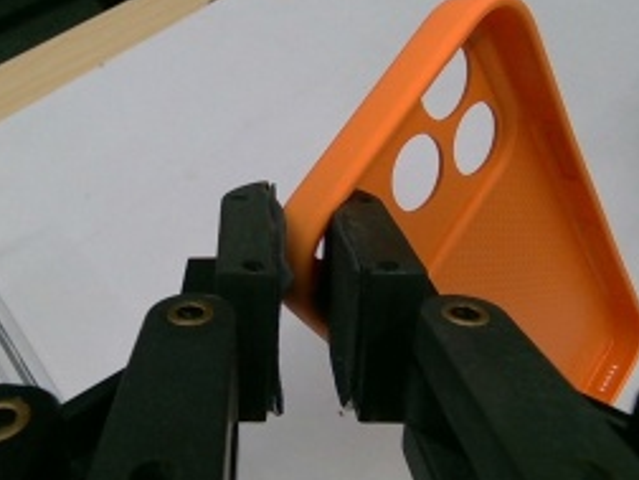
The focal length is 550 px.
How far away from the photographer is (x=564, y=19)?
1.436 feet

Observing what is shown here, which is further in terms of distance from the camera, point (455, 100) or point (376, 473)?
point (455, 100)

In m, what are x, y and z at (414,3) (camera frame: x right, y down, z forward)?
(0.076, -0.190, 0.449)

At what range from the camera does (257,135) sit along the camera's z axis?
35.2 centimetres

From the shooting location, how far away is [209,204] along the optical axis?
31.6cm

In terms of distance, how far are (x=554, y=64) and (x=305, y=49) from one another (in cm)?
17.6

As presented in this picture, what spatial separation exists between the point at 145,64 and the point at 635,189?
1.086 feet

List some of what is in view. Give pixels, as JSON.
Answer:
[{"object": "orange phone case", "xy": [488, 196]}]

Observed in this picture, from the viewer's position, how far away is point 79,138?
0.35m

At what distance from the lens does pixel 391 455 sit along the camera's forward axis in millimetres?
233

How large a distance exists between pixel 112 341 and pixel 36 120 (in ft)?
0.62

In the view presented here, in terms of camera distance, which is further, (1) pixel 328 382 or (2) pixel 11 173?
(2) pixel 11 173

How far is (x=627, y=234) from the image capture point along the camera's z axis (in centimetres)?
30.9

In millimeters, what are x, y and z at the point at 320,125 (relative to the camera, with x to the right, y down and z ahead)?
(0, -74, 359)

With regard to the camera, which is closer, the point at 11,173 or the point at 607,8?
the point at 11,173

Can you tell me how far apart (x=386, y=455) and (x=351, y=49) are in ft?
0.96

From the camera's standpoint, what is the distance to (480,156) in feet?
1.13

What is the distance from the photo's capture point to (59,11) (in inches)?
62.80
